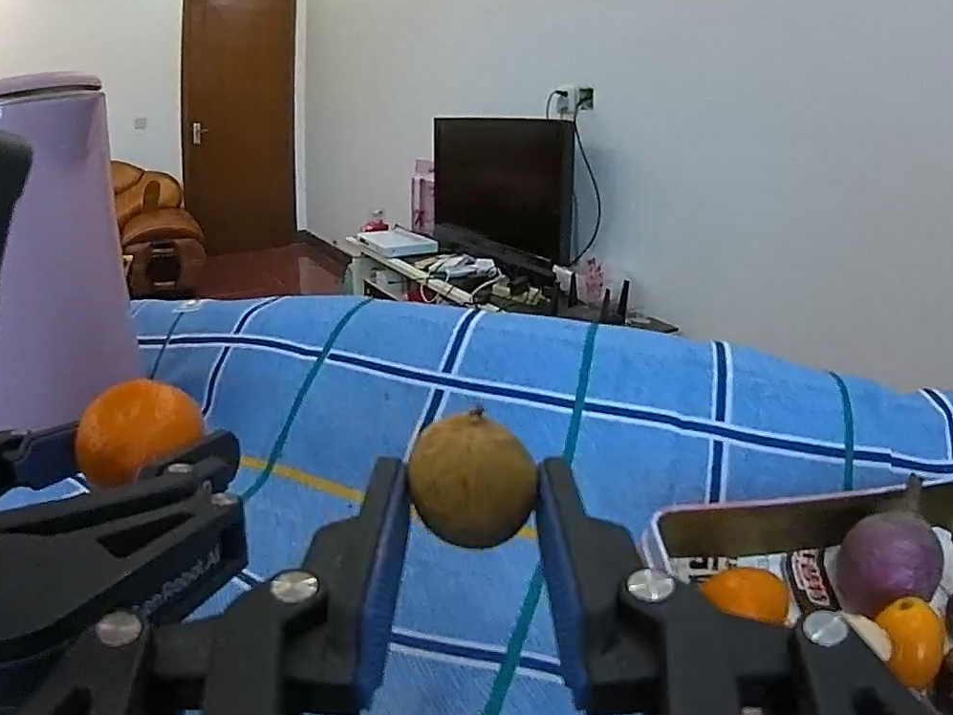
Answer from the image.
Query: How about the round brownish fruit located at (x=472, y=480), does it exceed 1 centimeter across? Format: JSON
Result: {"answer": true}
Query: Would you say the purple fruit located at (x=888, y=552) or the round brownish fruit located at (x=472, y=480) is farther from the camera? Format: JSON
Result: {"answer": "purple fruit"}
